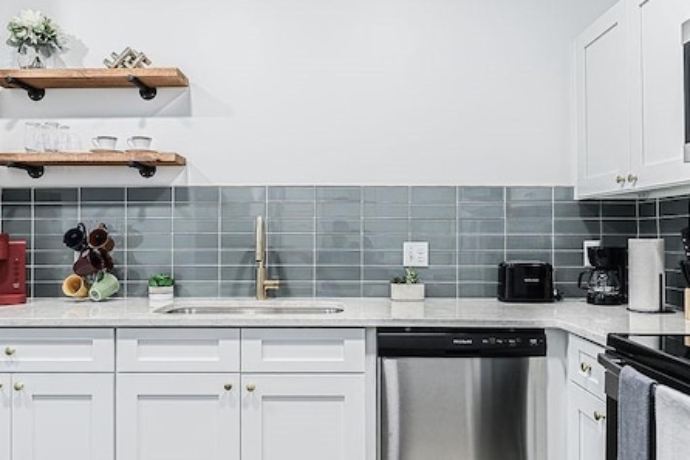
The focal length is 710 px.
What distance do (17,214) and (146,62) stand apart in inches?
35.4

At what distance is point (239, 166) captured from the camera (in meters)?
3.13

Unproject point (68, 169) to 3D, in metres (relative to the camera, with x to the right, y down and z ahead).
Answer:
(-1.23, -0.27, 3.14)

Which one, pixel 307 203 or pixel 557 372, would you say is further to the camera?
pixel 307 203

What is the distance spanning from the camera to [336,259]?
123 inches

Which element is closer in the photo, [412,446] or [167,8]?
[412,446]

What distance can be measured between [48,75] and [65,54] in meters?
0.26

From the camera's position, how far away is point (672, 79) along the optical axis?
217 cm

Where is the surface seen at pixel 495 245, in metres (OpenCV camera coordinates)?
(0.66, 0.07, 3.12)

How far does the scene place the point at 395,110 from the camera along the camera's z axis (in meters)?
3.12

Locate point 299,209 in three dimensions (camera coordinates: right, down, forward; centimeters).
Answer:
(-20, -9, 312)

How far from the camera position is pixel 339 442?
2.46 metres

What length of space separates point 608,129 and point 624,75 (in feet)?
0.77

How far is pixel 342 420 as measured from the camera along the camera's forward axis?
8.08ft

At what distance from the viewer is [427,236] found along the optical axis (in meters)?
3.12

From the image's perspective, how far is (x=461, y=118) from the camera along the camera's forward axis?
312 centimetres

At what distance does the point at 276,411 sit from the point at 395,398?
42cm

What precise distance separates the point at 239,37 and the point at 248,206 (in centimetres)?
75

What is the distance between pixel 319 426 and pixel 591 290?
1.24 meters

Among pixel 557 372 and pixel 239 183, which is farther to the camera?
pixel 239 183

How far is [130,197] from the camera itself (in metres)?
3.13
